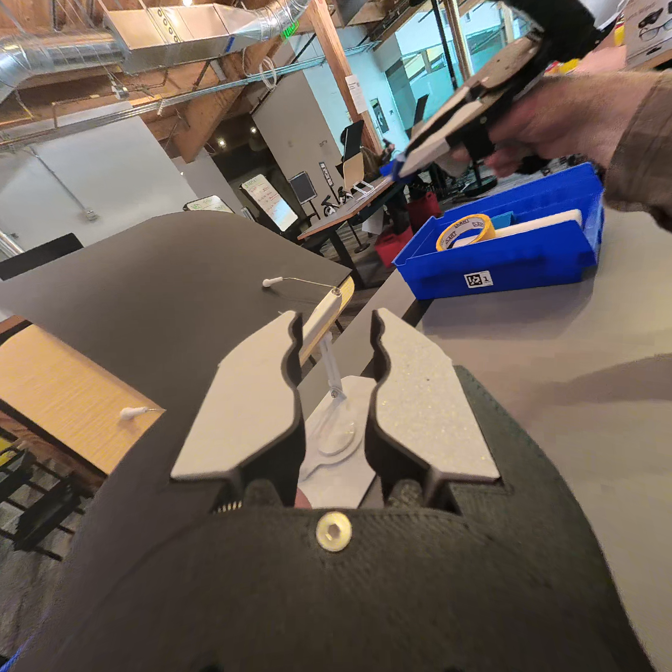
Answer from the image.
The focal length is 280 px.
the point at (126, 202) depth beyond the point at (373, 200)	1.11 m
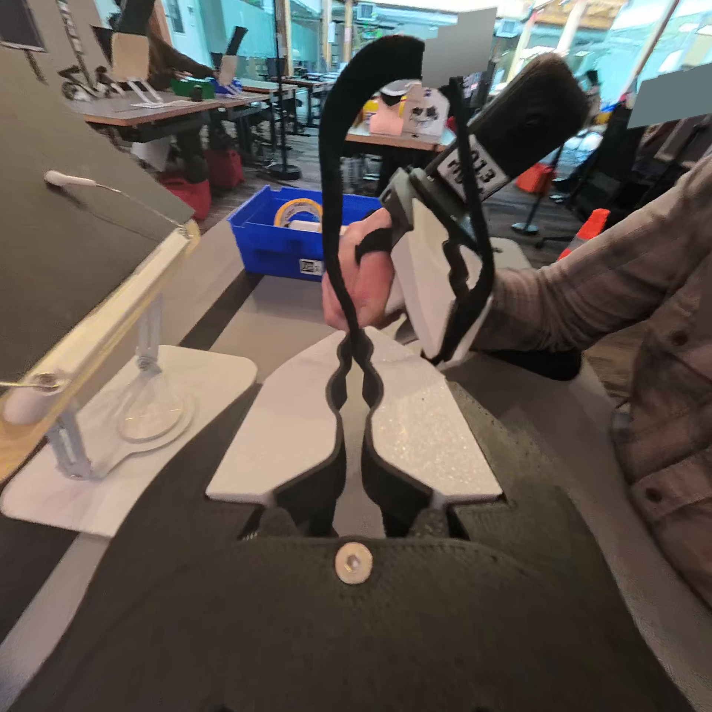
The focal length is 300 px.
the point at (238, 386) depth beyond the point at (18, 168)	0.16 m
